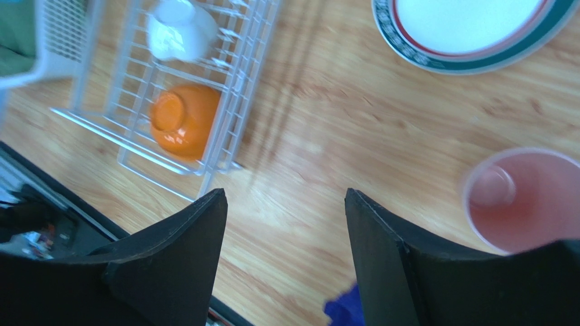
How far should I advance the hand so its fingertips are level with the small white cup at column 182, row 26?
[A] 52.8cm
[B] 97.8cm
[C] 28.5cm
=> [C]
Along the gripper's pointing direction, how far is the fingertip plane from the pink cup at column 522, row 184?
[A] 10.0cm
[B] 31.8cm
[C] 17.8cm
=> [A]
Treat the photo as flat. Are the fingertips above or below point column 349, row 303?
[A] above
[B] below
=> [A]
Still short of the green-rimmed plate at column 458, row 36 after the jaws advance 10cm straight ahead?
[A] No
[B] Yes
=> [B]
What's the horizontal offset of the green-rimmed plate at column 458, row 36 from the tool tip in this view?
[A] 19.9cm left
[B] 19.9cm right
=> [B]
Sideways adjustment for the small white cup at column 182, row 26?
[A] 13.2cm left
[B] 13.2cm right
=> [A]
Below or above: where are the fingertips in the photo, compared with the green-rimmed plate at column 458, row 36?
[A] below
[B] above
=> [A]
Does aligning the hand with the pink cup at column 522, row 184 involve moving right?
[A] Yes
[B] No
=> [A]
